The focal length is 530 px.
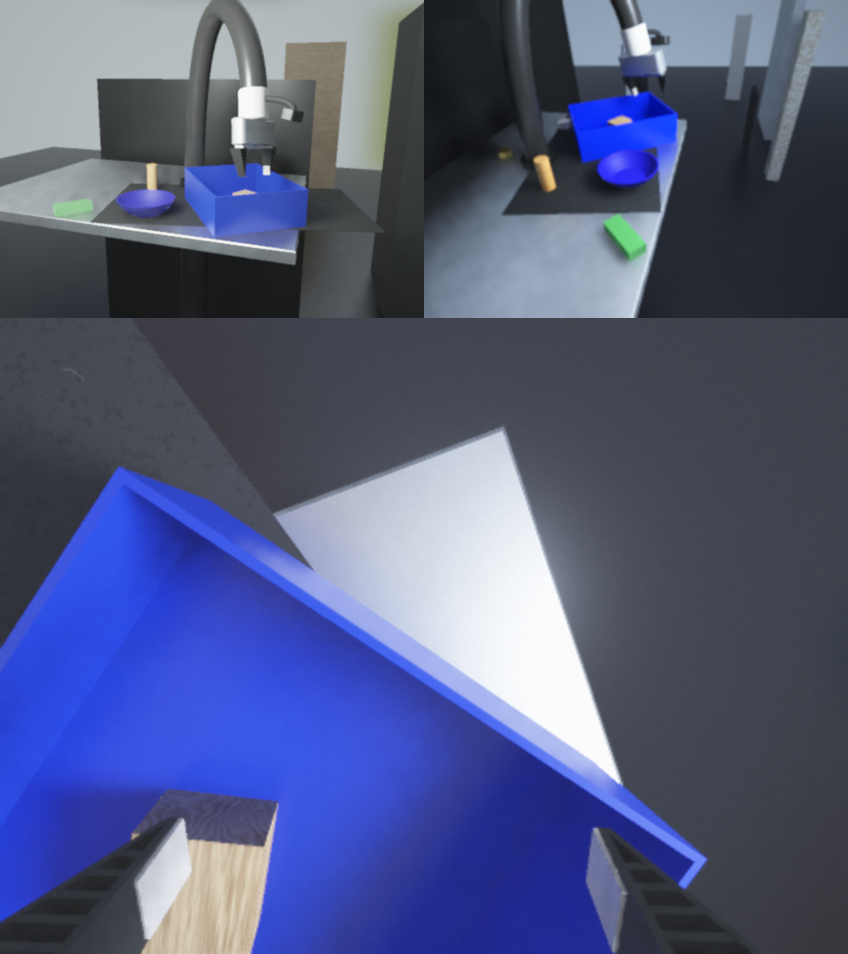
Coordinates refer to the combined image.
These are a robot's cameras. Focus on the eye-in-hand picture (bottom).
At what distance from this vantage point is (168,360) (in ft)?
3.115

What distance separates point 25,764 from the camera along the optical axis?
0.672ft

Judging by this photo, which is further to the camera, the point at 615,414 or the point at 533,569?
the point at 615,414

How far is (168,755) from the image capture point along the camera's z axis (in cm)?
23.0

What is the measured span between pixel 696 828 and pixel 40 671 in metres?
1.389

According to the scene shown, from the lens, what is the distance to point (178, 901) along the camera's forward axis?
7.88 inches

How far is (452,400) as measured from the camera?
1.022 metres

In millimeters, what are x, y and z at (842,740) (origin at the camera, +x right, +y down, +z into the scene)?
(995, 250, 1252)

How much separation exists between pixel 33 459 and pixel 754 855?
1546 millimetres

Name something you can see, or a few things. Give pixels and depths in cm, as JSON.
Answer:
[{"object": "bin", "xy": [296, 729], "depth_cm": 23.6}, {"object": "block", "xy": [217, 871], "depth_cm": 20.0}]

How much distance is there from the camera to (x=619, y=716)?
1.169 m

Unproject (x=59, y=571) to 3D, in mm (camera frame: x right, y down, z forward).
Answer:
(-95, -17, 138)

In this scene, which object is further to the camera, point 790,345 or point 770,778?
point 770,778

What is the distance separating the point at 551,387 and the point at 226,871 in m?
1.073

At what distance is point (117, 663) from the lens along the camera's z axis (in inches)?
8.74

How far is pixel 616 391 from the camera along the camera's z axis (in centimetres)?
106.0

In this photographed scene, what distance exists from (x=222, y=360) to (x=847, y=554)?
1.371 metres
